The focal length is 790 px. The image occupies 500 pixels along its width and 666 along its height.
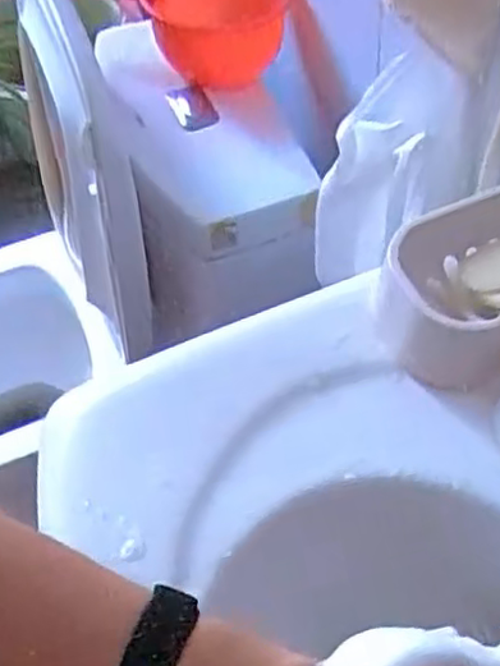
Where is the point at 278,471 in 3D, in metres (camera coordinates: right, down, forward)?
(0.019, 0.092, 0.513)

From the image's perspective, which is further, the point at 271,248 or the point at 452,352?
the point at 271,248

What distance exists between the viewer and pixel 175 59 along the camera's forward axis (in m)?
1.05

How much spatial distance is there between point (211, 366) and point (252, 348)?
33 mm

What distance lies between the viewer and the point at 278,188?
41.29 inches

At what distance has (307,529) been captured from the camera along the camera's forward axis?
1.730 feet

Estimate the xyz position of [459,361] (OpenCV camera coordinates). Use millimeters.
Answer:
(145, 20, 537)

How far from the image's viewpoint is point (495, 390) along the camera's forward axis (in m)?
0.52

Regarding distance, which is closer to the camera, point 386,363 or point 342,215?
point 386,363

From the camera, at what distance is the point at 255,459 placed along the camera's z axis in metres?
0.52

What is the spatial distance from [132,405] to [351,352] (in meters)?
0.16

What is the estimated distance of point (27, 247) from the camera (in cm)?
129.9

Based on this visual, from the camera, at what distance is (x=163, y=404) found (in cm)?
53.6

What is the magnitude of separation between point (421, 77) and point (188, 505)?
0.39m

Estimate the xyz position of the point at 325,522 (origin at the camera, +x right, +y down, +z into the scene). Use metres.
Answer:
(0.052, 0.130, 0.524)

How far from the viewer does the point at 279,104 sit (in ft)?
4.16

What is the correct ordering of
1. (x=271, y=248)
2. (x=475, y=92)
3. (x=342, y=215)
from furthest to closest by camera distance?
1. (x=271, y=248)
2. (x=342, y=215)
3. (x=475, y=92)

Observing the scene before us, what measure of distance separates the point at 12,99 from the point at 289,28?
81.8 cm

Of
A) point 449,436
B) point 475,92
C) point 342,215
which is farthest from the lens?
point 342,215

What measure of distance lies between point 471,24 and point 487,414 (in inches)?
10.86

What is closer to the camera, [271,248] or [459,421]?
[459,421]

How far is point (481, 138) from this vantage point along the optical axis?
2.017 ft

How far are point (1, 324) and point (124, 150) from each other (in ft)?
1.17
